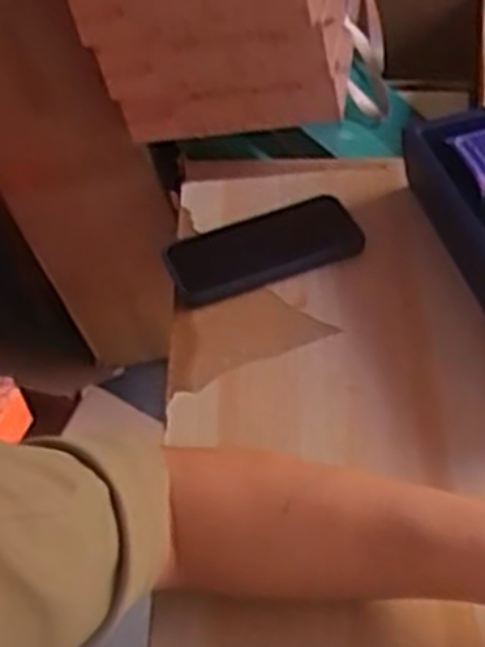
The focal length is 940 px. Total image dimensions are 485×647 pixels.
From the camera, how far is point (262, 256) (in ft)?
2.619

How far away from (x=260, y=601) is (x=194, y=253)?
33.5cm

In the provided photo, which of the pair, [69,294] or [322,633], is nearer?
[322,633]

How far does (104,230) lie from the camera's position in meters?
1.615

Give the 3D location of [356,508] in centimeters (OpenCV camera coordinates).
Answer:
(6.1, 9.9, 49.4)

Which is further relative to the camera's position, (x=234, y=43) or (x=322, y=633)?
(x=234, y=43)

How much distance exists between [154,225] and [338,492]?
3.631 ft

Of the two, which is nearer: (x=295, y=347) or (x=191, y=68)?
(x=295, y=347)

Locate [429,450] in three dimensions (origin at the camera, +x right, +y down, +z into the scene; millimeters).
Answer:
(131, 88, 647)

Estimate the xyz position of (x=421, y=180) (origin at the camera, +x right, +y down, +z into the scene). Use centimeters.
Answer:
(15.1, -11.7, 80.6)

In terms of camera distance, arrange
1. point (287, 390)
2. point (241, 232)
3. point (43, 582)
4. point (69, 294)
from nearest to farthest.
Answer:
1. point (43, 582)
2. point (287, 390)
3. point (241, 232)
4. point (69, 294)

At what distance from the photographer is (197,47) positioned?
4.376 feet

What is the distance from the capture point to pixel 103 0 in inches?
51.12

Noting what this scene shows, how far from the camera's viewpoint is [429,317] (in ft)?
2.368

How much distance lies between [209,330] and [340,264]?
12.4 centimetres

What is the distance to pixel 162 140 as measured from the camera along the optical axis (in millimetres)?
1469

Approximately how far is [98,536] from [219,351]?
11.27 inches

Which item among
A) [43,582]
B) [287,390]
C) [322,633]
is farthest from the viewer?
[287,390]

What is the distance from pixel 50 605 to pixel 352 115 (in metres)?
1.307

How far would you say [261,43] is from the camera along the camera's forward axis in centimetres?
130.8

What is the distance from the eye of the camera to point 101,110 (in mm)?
1452

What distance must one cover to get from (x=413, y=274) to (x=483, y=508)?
0.306 m

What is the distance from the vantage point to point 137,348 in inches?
71.08
